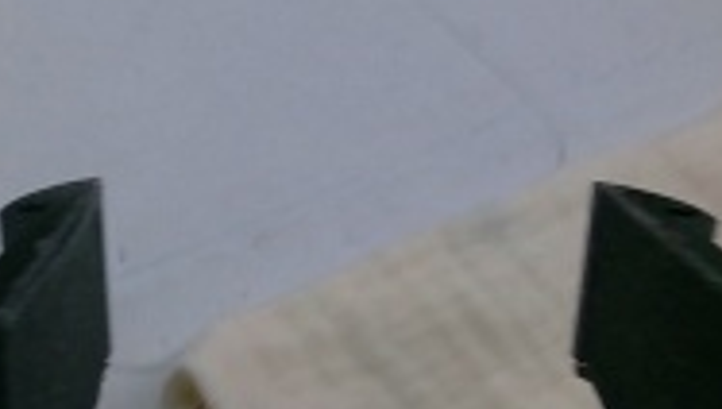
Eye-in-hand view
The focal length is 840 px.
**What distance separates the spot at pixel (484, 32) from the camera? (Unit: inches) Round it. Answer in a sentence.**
Seen from the camera, the spot at pixel (484, 32) lies at a depth of 10 inches.

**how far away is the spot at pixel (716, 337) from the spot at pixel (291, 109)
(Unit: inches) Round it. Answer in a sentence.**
distance from the spot at pixel (291, 109) to the spot at pixel (716, 337) is roughly 5 inches

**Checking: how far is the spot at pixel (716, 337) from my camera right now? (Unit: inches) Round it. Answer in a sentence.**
From the viewpoint of this photo, the spot at pixel (716, 337) is 3 inches away.

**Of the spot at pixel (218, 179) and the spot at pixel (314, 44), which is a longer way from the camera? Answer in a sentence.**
Of the spot at pixel (218, 179) and the spot at pixel (314, 44), the more remote from the camera is the spot at pixel (314, 44).

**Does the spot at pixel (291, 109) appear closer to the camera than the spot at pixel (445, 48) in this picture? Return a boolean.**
true

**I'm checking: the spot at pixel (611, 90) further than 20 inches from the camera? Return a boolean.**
false

